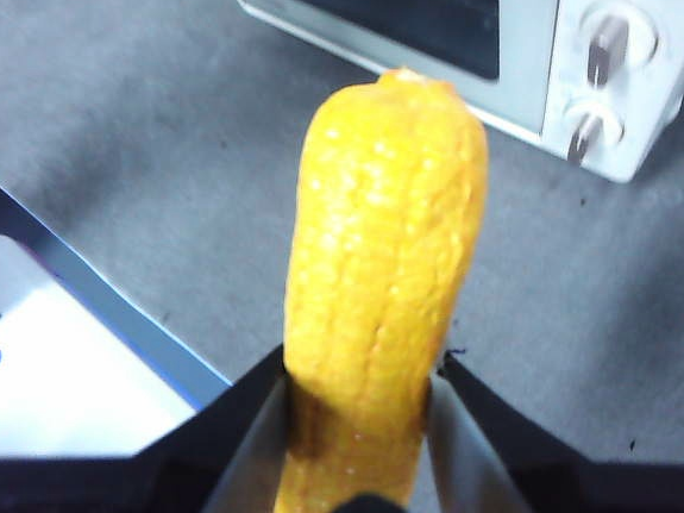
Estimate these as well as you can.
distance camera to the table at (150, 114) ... 52.2 cm
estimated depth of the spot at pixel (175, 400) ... 42.0 cm
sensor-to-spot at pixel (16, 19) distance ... 62.2 cm
